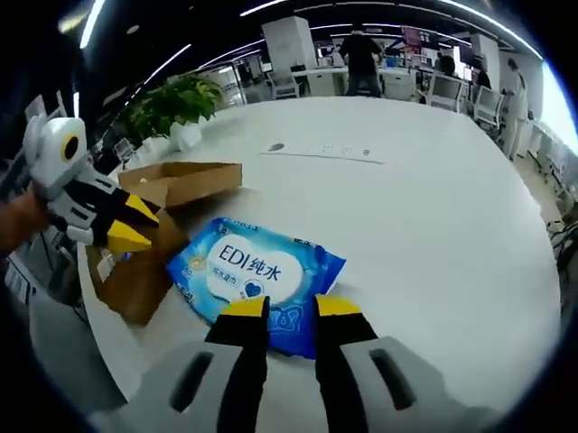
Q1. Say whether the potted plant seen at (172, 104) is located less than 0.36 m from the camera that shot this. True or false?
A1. false

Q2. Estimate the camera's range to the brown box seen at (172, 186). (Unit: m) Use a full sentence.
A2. The brown box seen at (172, 186) is at a depth of 0.199 m.

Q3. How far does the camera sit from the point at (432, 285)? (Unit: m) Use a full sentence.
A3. From the lens, the point at (432, 285) is about 0.154 m away.

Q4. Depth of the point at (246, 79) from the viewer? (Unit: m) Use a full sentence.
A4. In this image, the depth of the point at (246, 79) is roughly 4.860 m.

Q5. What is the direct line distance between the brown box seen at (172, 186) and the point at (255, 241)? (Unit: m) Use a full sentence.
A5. Measured in 3D, the distance from the brown box seen at (172, 186) to the point at (255, 241) is 0.123 m.

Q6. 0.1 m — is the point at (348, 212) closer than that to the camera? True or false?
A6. false

